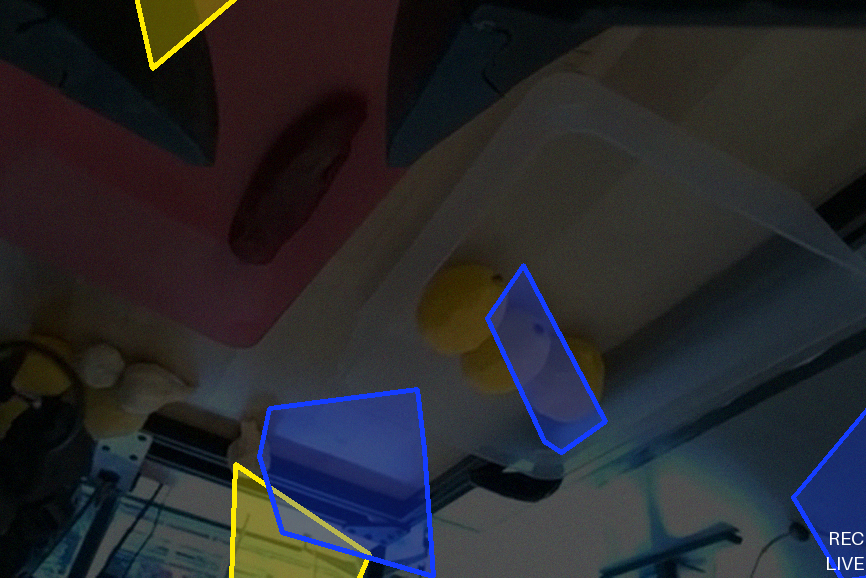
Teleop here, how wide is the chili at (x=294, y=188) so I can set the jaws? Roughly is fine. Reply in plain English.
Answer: In reality, the chili at (x=294, y=188) is 4 cm wide.
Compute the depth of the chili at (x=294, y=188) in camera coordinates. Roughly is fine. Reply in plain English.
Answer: The z-distance from the camera to the chili at (x=294, y=188) is 33 cm.
